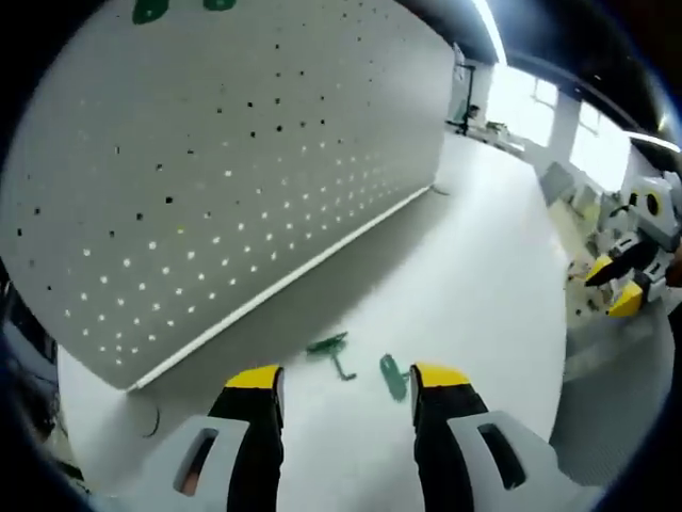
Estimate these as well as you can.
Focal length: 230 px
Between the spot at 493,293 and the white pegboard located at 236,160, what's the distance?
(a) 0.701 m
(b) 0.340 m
(b) 0.340 m
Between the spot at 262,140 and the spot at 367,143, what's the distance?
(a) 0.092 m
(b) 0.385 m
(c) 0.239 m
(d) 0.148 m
(d) 0.148 m
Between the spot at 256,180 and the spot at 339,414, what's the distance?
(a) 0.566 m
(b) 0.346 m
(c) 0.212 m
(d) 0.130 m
(c) 0.212 m
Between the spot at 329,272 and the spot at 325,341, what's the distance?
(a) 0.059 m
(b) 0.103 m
(b) 0.103 m
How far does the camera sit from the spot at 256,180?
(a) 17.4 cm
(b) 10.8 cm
(a) 17.4 cm
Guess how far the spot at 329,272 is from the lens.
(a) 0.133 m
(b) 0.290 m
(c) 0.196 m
(b) 0.290 m
